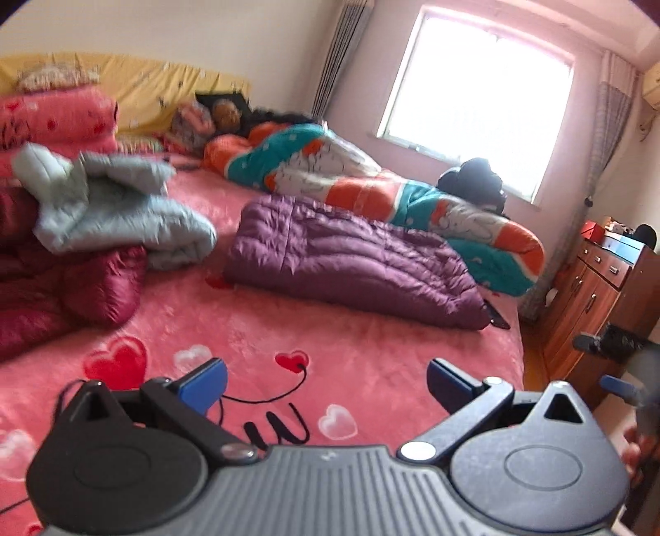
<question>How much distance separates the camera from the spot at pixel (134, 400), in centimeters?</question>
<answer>8.0 centimeters</answer>
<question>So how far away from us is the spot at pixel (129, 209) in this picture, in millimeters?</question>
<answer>328 millimeters</answer>
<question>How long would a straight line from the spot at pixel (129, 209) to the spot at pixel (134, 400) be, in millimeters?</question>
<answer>344 millimeters</answer>
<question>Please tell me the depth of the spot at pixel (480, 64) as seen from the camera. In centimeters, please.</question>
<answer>166.3 centimeters</answer>
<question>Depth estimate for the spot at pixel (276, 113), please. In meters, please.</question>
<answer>1.415 meters</answer>
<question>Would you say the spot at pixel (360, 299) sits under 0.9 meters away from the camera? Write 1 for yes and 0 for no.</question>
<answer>1</answer>
